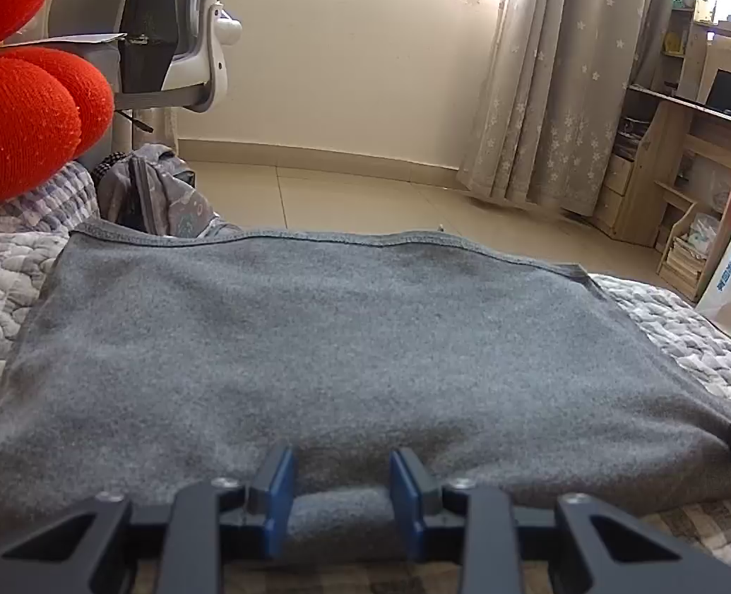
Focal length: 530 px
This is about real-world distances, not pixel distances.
<question>Any idea how far point x=87, y=247 is from point x=86, y=515? Answer in a sentence.</question>
<answer>A string stretched from point x=87, y=247 to point x=86, y=515 would measure 23.0cm.</answer>
<question>how far away is point x=720, y=210 from the camera in this shot
Answer in a sentence.</question>
<answer>The camera sees point x=720, y=210 at a depth of 174.1cm.</answer>
<question>Camera-to-point x=524, y=484 range? Answer in a sentence.</question>
<answer>From the viewpoint of this photo, point x=524, y=484 is 14.7cm away.</answer>
<question>Determine the distance from point x=358, y=92 to point x=524, y=484. Answer in a sentence.</question>
<answer>The vector from point x=358, y=92 to point x=524, y=484 has a length of 215.4cm.</answer>
<question>Less than 20cm from the camera: is that where point x=87, y=247 is? Reply YES or NO.</question>
<answer>NO</answer>
<question>please estimate depth for point x=358, y=92
Answer in a sentence.</question>
<answer>The distance between the lens and point x=358, y=92 is 209.8cm.</answer>
<question>Give me the range from the camera to point x=462, y=260. Answer in a sentence.</question>
<answer>Point x=462, y=260 is at a depth of 33.3cm.</answer>
<question>How far is point x=695, y=374 from where the picture was taken? Answer in a sentence.</question>
<answer>From the lens, point x=695, y=374 is about 29.5cm away.</answer>
